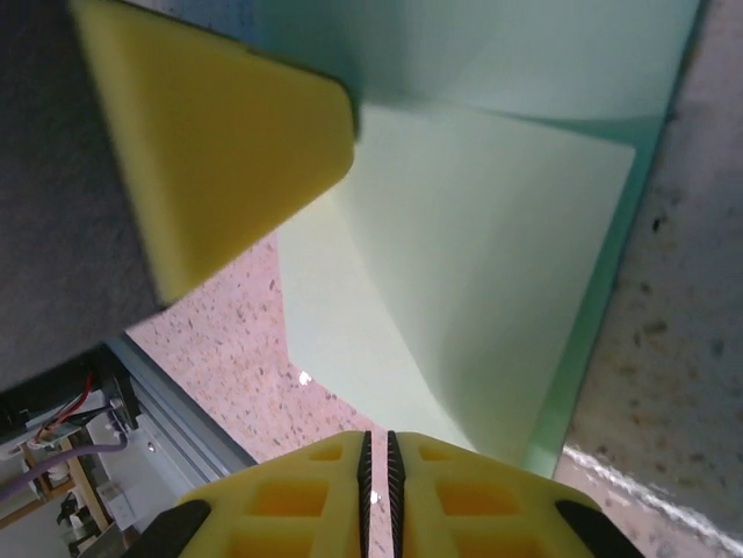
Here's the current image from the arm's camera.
Could you tell me the side and height adjustment to line the gripper up with the paper at [437, 273]? Measure in metres.

The sideways and vertical offset from the gripper's axis to the paper at [437, 273] is 0.013 meters right and 0.030 meters up.

How far does the camera sit from the paper at [437, 273]? Measure in metres.

By my estimate, the paper at [437, 273] is 0.100 meters from the camera.

